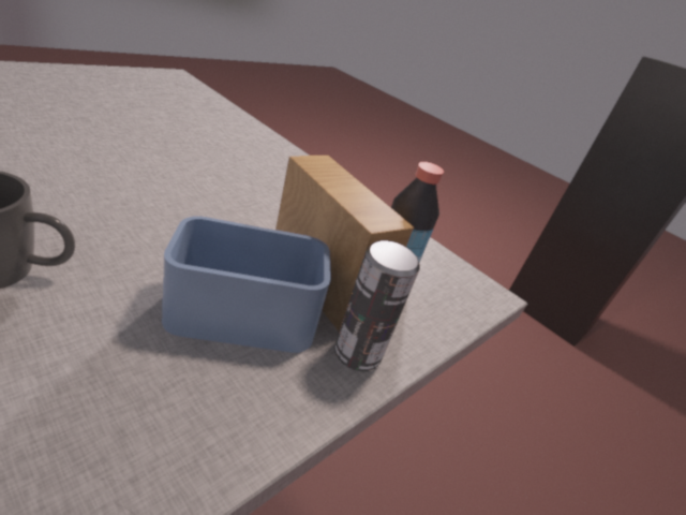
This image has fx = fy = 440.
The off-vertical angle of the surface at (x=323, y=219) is 0°.
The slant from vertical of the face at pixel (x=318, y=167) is 90°.
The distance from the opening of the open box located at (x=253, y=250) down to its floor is 80 millimetres.
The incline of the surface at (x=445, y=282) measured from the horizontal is 0°.
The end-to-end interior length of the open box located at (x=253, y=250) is 147 millimetres.
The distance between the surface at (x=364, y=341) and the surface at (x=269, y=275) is 147 millimetres.
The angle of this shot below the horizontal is 33°.
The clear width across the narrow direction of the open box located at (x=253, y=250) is 83 millimetres.
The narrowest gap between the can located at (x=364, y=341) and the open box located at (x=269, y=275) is 25 millimetres.
